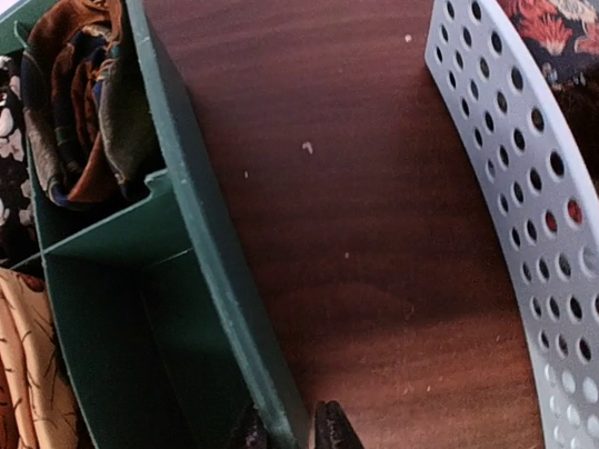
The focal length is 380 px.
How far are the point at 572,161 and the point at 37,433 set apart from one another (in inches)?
6.45

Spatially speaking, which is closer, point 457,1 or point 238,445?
point 238,445

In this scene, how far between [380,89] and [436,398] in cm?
14.9

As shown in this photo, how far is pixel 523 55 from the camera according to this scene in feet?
0.282

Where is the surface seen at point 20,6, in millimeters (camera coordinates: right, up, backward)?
(-123, 97, -115)

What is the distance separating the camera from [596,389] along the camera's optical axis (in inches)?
3.51

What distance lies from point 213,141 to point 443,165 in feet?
0.370

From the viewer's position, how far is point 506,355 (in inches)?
5.80

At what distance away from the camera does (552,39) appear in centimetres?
9.3

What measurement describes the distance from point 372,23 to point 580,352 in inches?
7.39

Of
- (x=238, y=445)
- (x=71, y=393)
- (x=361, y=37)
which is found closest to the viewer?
(x=238, y=445)

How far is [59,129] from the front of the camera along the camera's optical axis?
11.6cm

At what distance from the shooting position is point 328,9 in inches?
7.62

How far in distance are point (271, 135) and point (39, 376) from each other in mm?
143

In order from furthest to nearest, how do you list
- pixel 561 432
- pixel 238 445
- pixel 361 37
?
1. pixel 361 37
2. pixel 561 432
3. pixel 238 445

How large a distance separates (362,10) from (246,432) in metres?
0.211

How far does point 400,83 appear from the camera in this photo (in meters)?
0.179

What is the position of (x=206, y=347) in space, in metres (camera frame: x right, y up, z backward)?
(-0.040, -0.053, -0.153)

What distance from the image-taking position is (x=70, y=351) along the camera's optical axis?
0.096 metres

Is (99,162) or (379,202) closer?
(99,162)

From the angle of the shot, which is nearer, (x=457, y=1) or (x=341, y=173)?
(x=457, y=1)

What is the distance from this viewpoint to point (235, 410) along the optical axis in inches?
5.86

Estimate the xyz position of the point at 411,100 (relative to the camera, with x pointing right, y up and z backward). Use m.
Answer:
(0.056, 0.062, -0.176)
